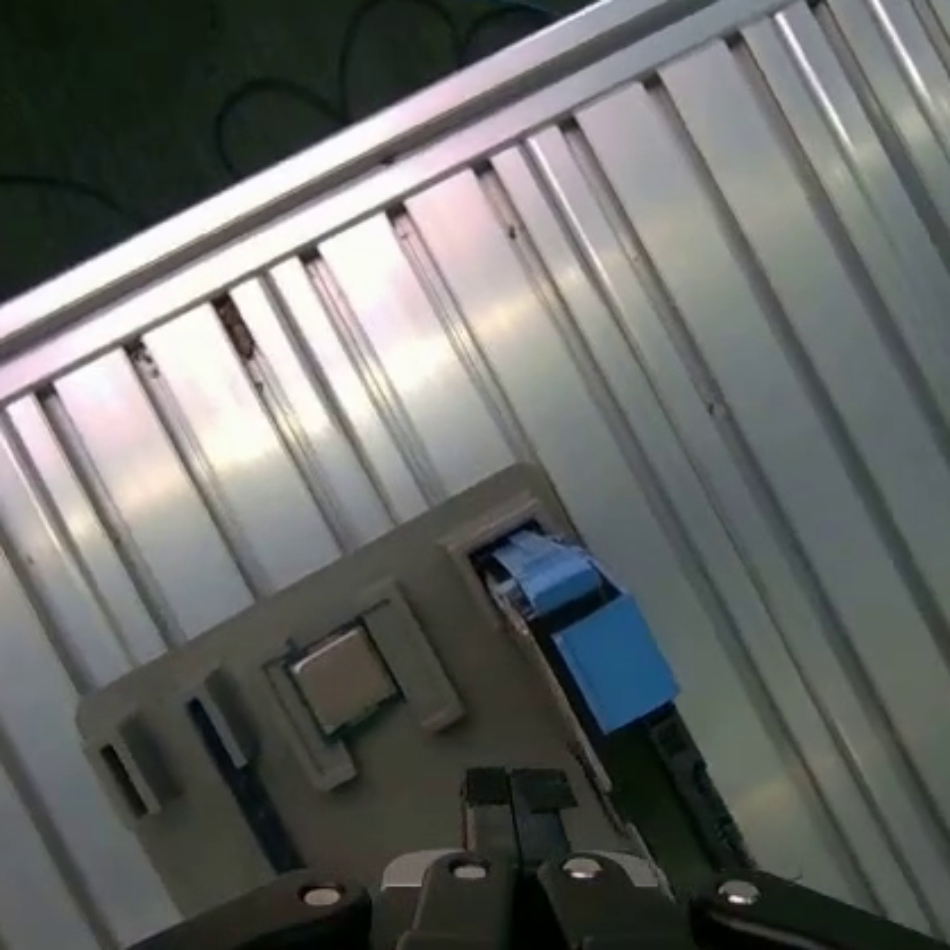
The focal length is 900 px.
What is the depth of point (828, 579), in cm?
37.0
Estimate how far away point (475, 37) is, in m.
1.211
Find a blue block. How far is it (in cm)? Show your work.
Position in the image: (617, 665)
Endpoints: (591, 615), (642, 713)
Size in pixels = sqrt((642 - 591)^2 + (713 - 615)^2) = 110 px
Physical size ≈ 2.6 cm
Depth = focal length * physical size / size in pixels = 900 * 2.6 / 110 = 21.3 cm
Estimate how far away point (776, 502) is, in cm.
37.3
